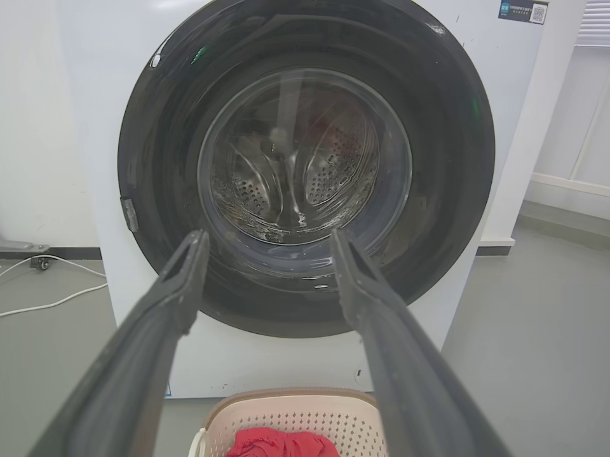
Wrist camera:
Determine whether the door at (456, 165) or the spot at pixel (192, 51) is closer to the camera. spot at pixel (192, 51)
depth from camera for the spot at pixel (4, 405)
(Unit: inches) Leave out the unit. 23
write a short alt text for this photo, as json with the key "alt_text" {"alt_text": "gripper fingers in front of a white front-loading washing machine, with a laundry basket below"}
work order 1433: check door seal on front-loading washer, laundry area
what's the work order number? 1433
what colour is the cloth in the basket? red
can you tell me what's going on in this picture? a two-fingered gripper is pointed at a white front-loading washing machine with its round door shut, and a basket holding some cloth sits on the floor in front of it.
